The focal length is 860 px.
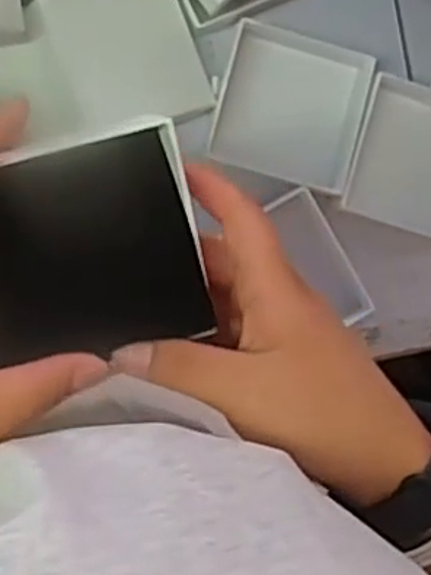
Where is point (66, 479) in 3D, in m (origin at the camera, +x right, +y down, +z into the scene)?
(-0.042, 0.053, 0.245)

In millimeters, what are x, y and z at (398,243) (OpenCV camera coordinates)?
(120, -30, 567)

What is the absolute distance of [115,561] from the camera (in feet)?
0.73

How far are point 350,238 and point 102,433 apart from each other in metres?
0.32

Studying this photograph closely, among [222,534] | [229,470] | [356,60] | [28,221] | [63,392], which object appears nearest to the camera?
[222,534]

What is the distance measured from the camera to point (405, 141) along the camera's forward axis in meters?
0.56

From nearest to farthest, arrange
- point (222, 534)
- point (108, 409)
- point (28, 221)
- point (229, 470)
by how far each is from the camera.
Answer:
1. point (222, 534)
2. point (229, 470)
3. point (108, 409)
4. point (28, 221)

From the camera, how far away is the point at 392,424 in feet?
1.07

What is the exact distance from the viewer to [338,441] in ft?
1.03

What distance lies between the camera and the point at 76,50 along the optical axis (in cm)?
47.2

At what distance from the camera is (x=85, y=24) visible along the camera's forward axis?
0.47 metres

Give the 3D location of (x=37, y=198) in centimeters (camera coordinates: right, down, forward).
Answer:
(-9.9, -5.0, 47.1)

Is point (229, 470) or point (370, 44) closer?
point (229, 470)

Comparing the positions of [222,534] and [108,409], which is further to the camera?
[108,409]

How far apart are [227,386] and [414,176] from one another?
0.979 ft

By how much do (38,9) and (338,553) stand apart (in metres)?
0.34

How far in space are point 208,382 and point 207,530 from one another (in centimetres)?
8.1

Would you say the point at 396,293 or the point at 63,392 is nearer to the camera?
the point at 63,392

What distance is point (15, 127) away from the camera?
0.956 feet

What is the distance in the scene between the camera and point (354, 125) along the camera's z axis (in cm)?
52.9

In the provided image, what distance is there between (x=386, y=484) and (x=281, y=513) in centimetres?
7.5

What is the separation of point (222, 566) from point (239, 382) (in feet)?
0.31

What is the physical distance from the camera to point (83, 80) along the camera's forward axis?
0.48 m
